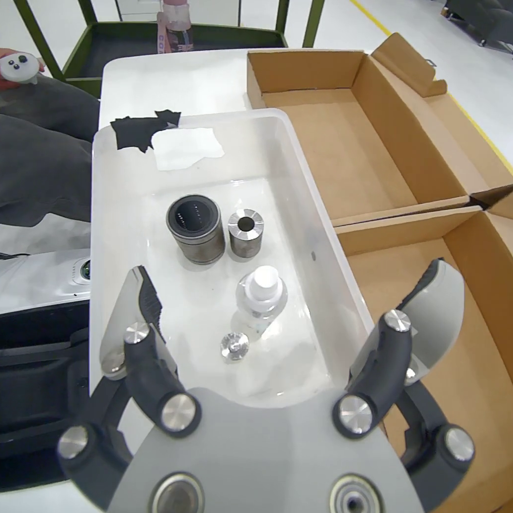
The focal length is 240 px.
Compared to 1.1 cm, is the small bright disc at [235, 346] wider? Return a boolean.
True
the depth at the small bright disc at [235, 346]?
20.6 cm.
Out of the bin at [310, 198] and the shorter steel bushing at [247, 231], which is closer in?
The bin.
